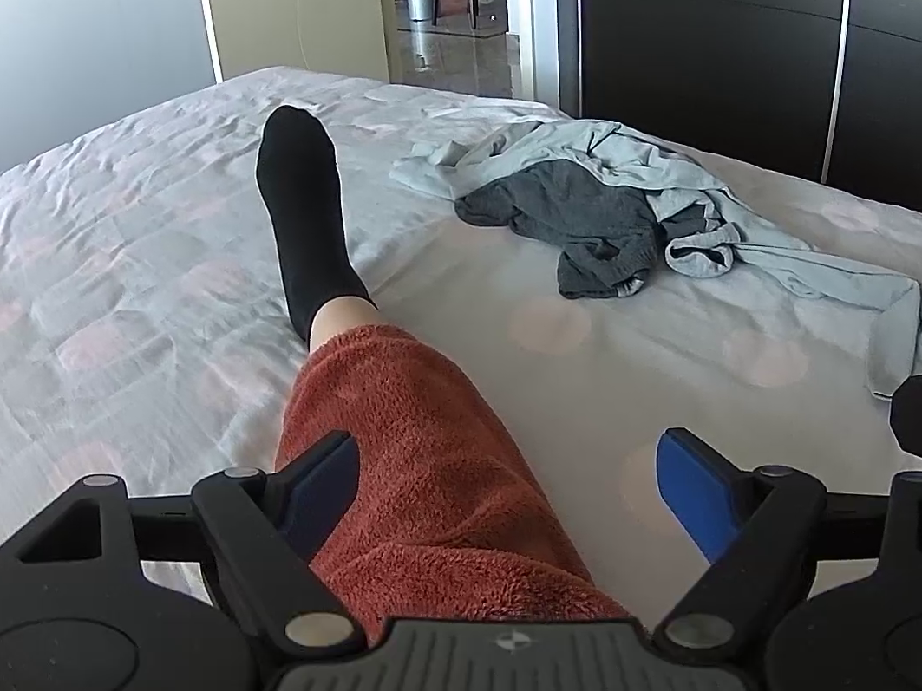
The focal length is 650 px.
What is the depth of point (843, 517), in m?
0.087
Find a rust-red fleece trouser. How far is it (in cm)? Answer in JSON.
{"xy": [422, 464], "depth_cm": 29.2}
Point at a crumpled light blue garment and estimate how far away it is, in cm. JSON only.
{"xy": [787, 245], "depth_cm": 56.3}
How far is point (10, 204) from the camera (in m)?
0.852
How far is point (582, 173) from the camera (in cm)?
63.1
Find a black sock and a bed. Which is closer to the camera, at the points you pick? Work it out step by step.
Black sock: pixel (301, 202), depth ~ 49.1 cm
Bed: pixel (75, 263), depth ~ 66.1 cm
Depths: 49.1 < 66.1
Closer: black sock
